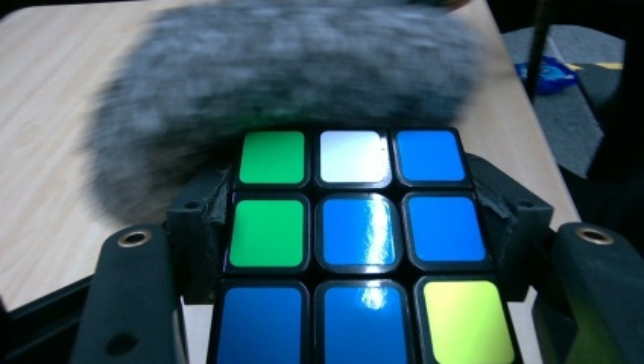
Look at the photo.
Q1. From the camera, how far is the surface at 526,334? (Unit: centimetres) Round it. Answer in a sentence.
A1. The distance between the lens and the surface at 526,334 is 16 centimeters.

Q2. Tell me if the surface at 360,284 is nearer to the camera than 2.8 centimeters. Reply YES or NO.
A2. NO.

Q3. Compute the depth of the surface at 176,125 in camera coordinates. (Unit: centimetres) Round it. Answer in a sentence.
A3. Relative to the camera, the surface at 176,125 sits at a depth of 10 centimeters.

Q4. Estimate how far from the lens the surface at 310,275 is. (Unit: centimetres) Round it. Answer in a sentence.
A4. From where the picture was taken, the surface at 310,275 is about 7 centimeters away.

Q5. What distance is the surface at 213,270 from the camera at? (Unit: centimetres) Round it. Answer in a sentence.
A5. In camera coordinates, the surface at 213,270 has a depth of 7 centimeters.

